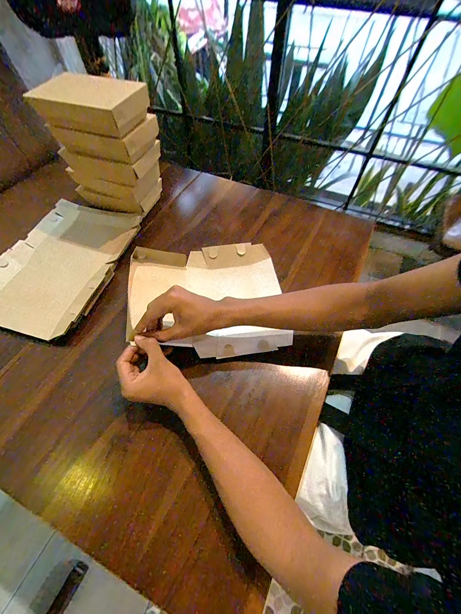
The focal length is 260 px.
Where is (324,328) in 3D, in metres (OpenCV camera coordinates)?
(0.145, 0.033, 0.399)

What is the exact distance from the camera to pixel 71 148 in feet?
1.767

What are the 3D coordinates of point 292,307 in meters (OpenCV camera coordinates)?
(0.095, 0.001, 0.394)

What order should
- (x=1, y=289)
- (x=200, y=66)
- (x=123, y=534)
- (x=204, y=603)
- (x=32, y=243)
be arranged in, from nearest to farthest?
(x=204, y=603)
(x=123, y=534)
(x=200, y=66)
(x=1, y=289)
(x=32, y=243)

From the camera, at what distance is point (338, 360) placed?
499mm

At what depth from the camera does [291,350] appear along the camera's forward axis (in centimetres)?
45.0

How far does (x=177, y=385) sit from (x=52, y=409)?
0.226 metres

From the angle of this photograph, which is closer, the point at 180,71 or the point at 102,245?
the point at 180,71

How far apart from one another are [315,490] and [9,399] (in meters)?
0.515

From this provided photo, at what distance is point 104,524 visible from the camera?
0.338m

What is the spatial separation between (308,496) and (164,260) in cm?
48.7

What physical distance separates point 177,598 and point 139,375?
260 millimetres

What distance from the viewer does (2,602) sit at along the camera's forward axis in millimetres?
812

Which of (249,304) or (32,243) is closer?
(249,304)

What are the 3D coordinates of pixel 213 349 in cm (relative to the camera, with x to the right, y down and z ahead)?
(-3.0, 7.4, 45.1)

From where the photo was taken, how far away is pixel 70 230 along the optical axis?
619 mm

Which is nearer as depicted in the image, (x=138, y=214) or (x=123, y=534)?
(x=123, y=534)

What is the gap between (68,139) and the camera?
51.8 centimetres

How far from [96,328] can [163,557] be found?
35.9 cm

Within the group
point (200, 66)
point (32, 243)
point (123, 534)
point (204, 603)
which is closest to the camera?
point (204, 603)

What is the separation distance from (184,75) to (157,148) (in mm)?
174

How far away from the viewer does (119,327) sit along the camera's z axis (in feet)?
1.635

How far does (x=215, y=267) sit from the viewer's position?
560 millimetres
